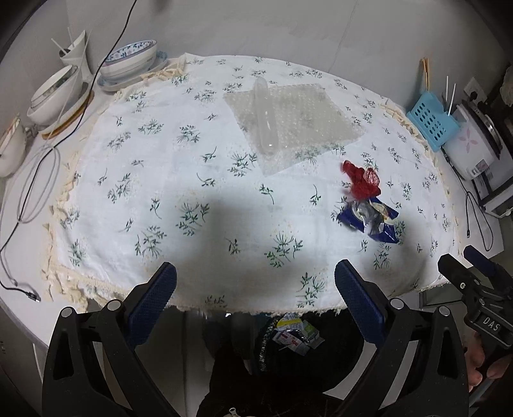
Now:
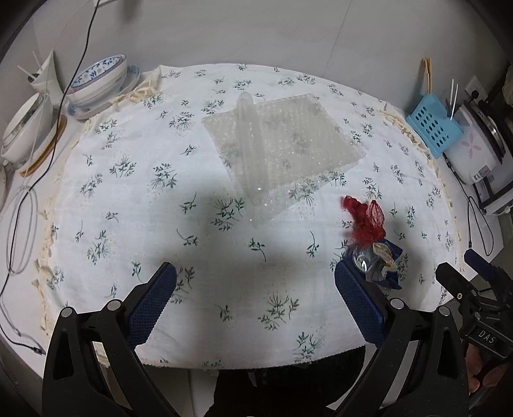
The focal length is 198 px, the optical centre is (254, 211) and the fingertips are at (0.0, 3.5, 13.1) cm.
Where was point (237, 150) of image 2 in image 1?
[253, 119]
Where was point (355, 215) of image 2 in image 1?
[353, 177]
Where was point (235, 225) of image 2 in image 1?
[248, 173]
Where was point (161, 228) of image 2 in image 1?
[182, 172]
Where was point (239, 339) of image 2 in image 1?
[244, 274]
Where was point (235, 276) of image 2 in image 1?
[246, 214]
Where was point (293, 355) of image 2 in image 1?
[296, 297]
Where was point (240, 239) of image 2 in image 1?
[252, 184]
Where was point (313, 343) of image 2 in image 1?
[316, 286]
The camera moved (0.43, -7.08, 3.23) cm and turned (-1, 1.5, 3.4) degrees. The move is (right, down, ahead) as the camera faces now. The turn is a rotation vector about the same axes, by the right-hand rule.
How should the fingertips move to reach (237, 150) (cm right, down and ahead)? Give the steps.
In image 1: (253, 119)
Lens distortion: too large to triangulate
Estimated depth ≈ 26.9 cm
Right of the camera ≈ -2.4 cm
Down from the camera ≈ -8.6 cm
From the fingertips = (right, down, depth) − fingertips = (-2.4, -8.6, 26.9) − (0.0, 3.5, 13.1) = (-2.4, -12.1, 13.8) cm
If I closed now, would that point be between the fingertips? no
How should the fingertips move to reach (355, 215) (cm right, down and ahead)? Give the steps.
In image 1: (353, 177)
Lens distortion: too large to triangulate
Estimated depth ≈ 24.8 cm
Right of the camera ≈ 13.9 cm
Down from the camera ≈ 0.6 cm
From the fingertips = (right, down, depth) − fingertips = (13.9, 0.6, 24.8) − (0.0, 3.5, 13.1) = (13.9, -2.9, 11.7) cm
If I closed now, would that point be between the fingertips? no
